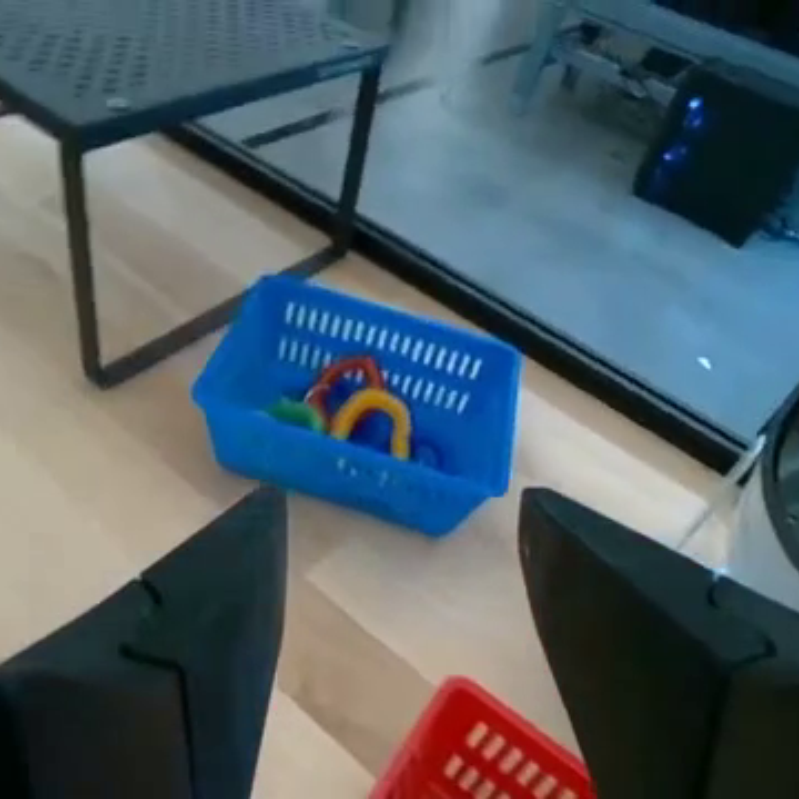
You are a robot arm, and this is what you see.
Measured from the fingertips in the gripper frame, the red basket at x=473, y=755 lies 4 centimeters right, 16 centimeters down and 11 centimeters forward.
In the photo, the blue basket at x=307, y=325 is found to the left of the gripper.
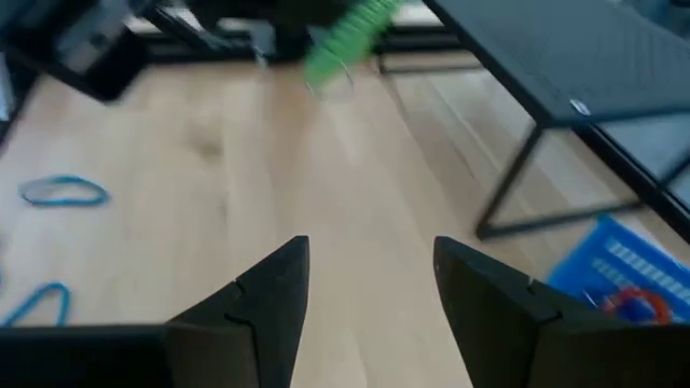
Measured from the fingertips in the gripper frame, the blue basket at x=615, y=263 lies 24 centimeters right, 12 centimeters down and 18 centimeters forward.
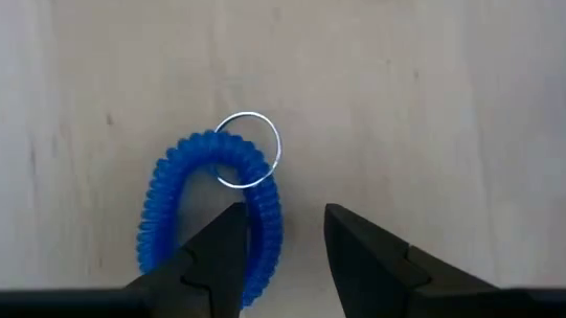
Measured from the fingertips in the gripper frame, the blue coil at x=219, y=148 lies 2 centimeters left, 2 centimeters up and 1 centimeter forward.
